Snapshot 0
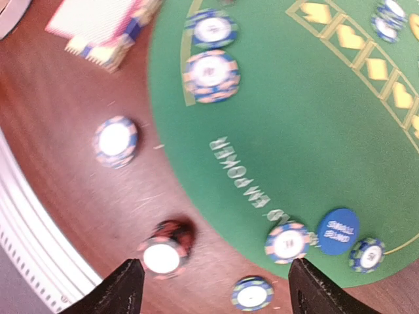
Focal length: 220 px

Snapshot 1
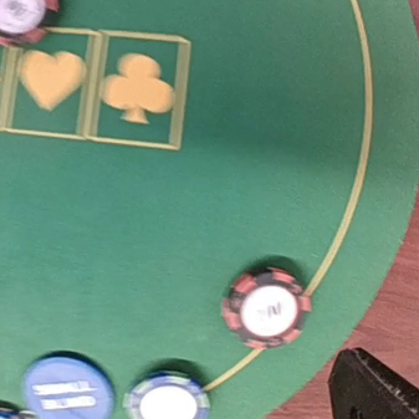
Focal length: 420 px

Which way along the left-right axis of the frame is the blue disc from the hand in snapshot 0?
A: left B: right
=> B
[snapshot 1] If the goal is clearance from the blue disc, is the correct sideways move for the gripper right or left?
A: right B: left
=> A
